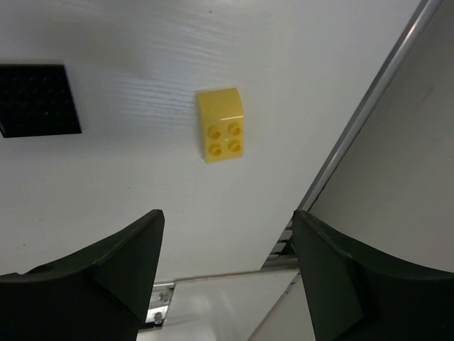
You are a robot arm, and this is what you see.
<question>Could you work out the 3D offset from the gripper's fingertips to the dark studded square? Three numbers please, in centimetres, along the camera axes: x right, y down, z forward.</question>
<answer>-12.2, -6.6, 2.8</answer>
